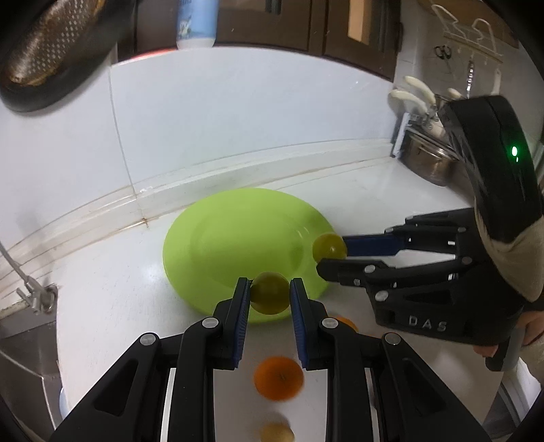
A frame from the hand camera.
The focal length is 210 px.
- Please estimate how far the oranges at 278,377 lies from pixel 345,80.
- 19.5 in.
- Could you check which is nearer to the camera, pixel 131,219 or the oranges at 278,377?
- The oranges at 278,377.
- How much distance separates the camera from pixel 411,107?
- 19.7 in.
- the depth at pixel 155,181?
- 11.0 in.
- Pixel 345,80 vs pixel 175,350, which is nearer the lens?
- Pixel 175,350.
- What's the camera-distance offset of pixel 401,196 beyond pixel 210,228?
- 4.6 in.
